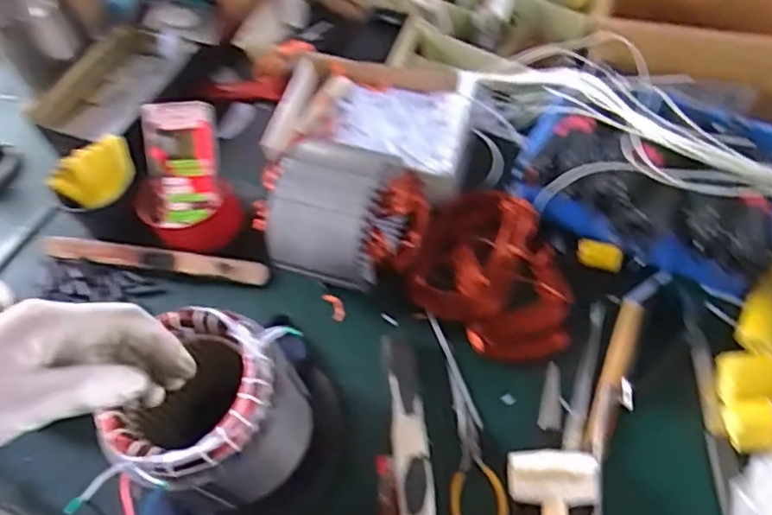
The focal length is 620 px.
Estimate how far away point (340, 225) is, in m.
0.629
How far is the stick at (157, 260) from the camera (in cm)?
74.5
